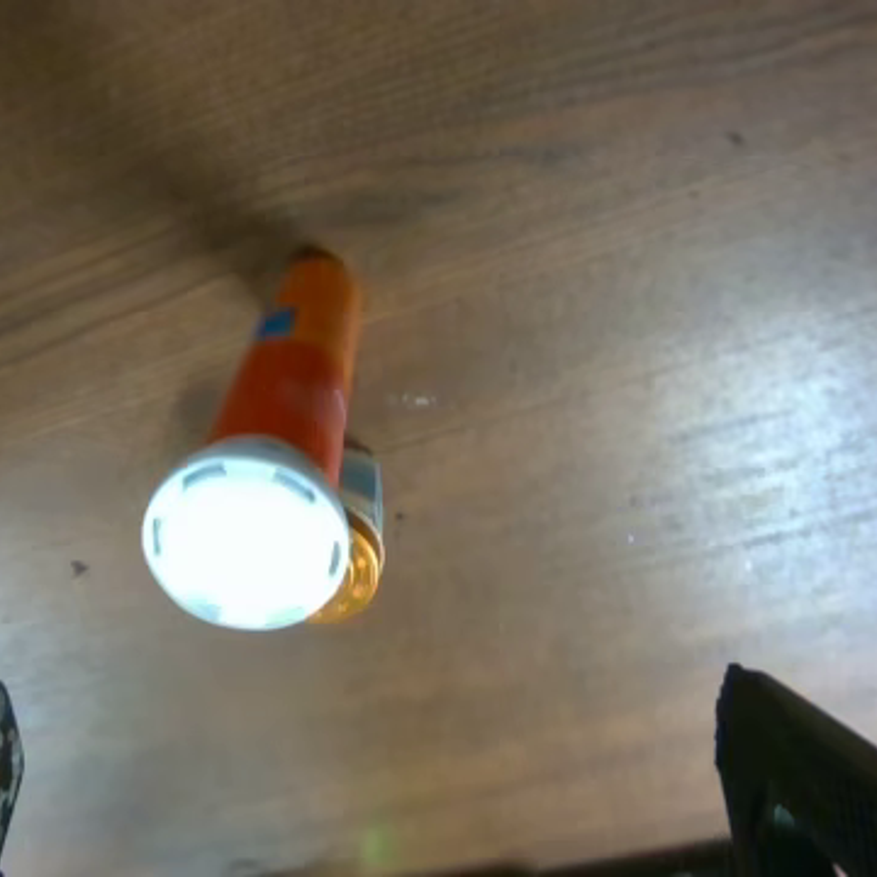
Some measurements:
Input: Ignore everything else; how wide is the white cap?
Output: About 0.033 metres, judging by the image.
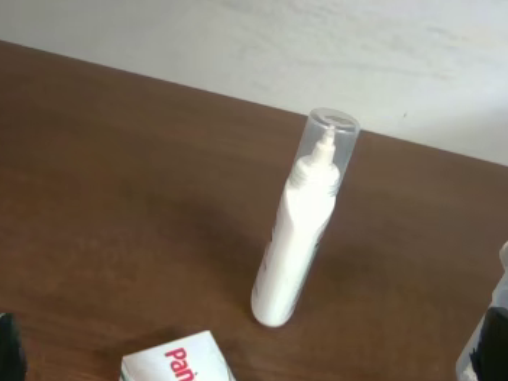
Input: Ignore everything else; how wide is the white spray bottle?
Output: About 0.028 metres, judging by the image.
